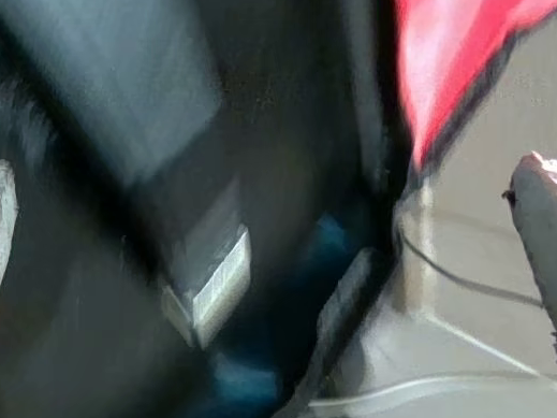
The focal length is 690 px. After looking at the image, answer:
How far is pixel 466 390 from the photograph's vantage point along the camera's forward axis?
773 millimetres

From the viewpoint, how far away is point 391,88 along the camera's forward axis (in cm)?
24.9

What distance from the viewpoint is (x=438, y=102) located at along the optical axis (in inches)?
10.66

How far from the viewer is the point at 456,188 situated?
57.5cm

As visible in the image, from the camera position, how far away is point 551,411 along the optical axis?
2.406 ft
